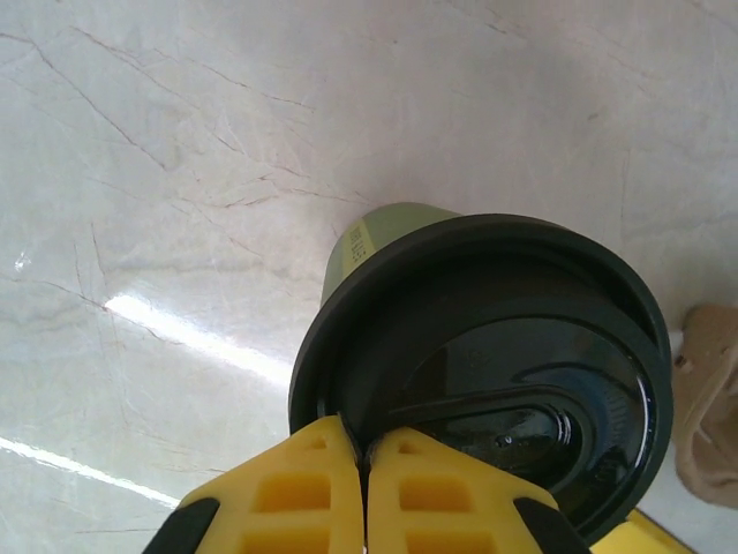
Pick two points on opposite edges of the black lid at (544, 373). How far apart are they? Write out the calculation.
Real size: about 7.5 cm
Opposite edges: (334, 294), (670, 420)
Size in pixels = sqrt((670 - 334)^2 + (420 - 294)^2) = 359 px
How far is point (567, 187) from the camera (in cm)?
20.2
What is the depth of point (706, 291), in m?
0.23
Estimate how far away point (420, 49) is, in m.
0.18
